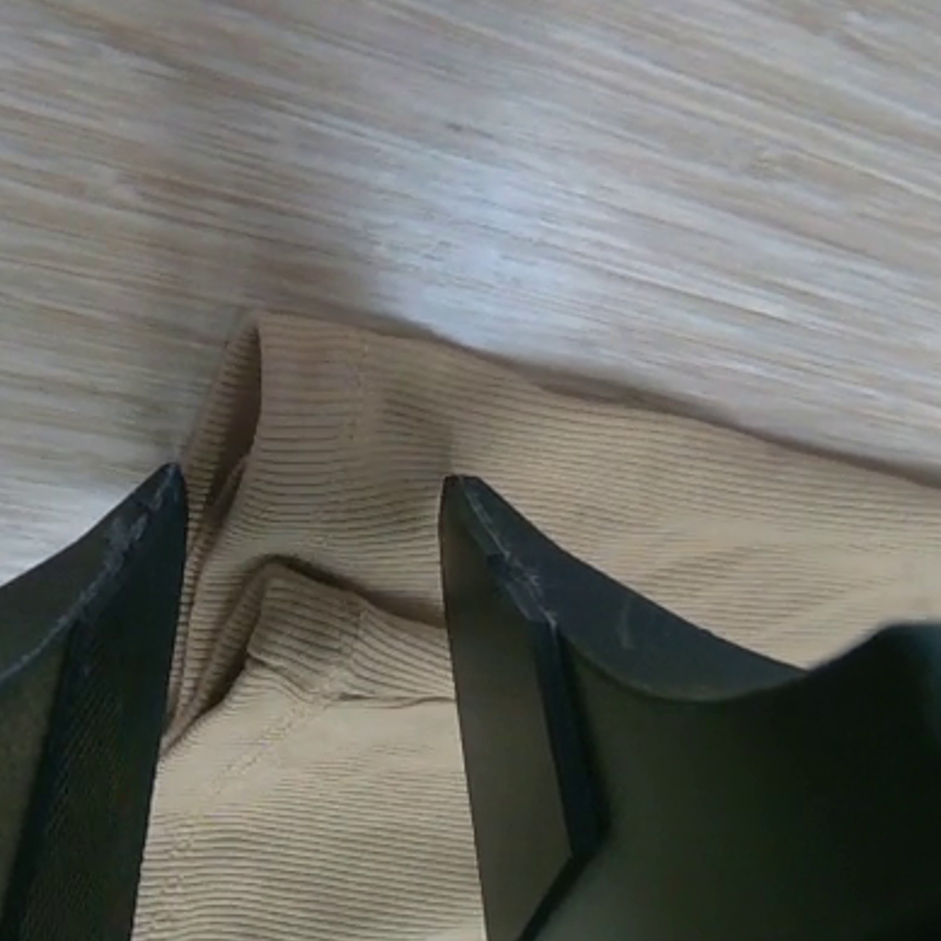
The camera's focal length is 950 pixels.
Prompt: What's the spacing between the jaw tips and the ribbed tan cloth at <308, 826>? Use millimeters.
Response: 88 millimeters

